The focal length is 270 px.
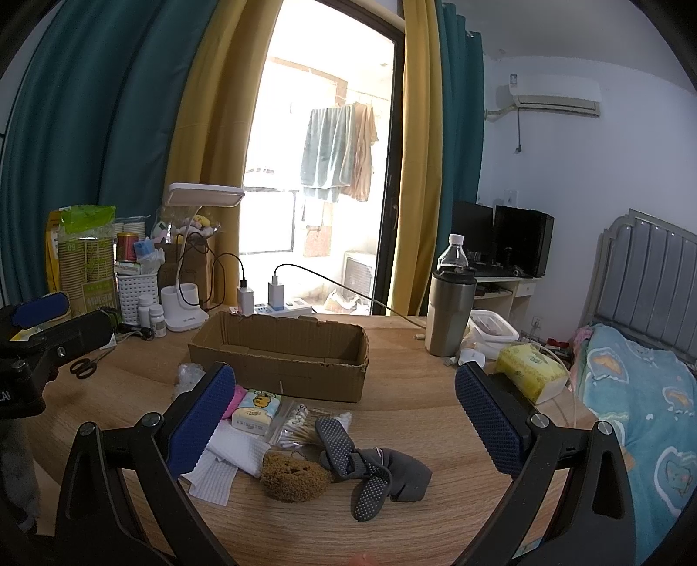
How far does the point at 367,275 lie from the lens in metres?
2.235

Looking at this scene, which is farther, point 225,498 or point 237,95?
point 237,95

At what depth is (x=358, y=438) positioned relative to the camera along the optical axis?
293mm

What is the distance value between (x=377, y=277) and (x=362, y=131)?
1.080m

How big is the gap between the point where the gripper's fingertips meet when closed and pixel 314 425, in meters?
0.195

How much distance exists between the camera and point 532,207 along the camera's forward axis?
1678mm

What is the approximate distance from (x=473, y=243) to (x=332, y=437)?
5.778 feet

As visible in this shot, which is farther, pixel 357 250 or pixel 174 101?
pixel 357 250

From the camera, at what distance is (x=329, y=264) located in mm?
2247

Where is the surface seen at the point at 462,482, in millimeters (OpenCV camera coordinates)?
(131, 221, 217)

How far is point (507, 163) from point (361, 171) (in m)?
1.259

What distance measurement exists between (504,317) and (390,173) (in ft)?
3.790

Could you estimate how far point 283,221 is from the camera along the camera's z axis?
7.107ft

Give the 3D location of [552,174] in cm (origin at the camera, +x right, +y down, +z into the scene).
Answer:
(163.0, -86.5, 150.3)

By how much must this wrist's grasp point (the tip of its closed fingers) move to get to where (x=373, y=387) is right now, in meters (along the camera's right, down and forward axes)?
(0.043, 0.125, 0.268)

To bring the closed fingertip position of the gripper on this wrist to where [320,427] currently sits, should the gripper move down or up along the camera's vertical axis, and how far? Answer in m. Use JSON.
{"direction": "down", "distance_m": 0.118}

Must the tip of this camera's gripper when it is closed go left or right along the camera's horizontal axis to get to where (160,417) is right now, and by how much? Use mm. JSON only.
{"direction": "left", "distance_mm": 59}

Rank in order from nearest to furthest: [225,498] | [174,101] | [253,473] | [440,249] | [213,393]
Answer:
1. [213,393]
2. [225,498]
3. [253,473]
4. [174,101]
5. [440,249]

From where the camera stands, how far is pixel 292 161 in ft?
6.114

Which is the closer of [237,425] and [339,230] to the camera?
[237,425]

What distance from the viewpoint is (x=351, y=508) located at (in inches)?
7.66

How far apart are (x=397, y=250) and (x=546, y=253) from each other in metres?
1.275

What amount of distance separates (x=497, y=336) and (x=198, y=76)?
3.369 ft

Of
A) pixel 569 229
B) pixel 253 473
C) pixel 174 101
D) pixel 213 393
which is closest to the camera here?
pixel 213 393

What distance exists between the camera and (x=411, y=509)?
19.1cm

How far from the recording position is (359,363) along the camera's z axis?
430 mm

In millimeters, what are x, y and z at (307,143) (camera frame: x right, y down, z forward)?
(-282, -1067, 1811)
